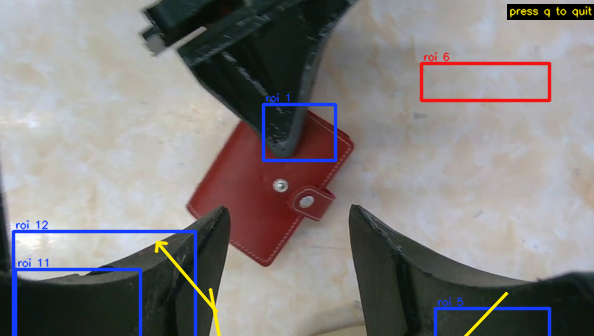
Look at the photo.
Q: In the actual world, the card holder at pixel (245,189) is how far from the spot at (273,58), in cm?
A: 9.3 centimeters.
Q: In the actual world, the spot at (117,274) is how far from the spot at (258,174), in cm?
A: 13.9 centimeters.
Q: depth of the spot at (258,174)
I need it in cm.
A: 20.4 centimeters.
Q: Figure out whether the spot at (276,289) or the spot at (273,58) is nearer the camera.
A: The spot at (273,58).
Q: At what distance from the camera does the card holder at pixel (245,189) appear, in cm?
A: 20.5 centimeters.
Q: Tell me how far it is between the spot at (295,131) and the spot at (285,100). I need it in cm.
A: 2.2 centimeters.
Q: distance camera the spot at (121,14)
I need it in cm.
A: 21.0 centimeters.
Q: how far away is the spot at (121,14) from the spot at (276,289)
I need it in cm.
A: 23.1 centimeters.
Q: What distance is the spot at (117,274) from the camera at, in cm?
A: 6.8 centimeters.
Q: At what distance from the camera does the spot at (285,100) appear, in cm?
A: 16.1 centimeters.
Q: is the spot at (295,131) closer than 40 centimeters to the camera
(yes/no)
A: Yes.
